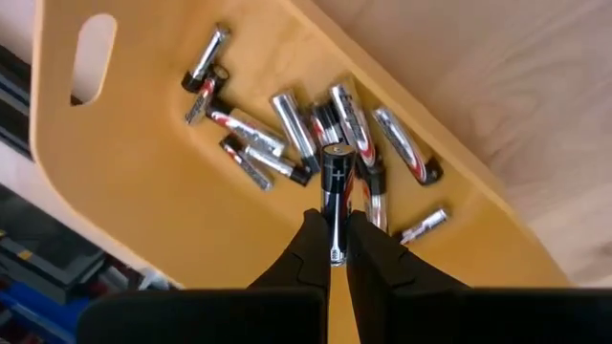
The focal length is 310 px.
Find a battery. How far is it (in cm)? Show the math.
Location: (338, 154)
Endpoints: (338, 143), (338, 265)
Apparent size = 265 - 143 = 122 px
Physical size ≈ 3.9 cm
Depth = focal length × physical size / apparent size = 310 × 3.9 / 122 = 9.9 cm
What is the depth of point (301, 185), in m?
0.188
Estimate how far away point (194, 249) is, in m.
0.178
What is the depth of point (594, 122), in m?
0.140
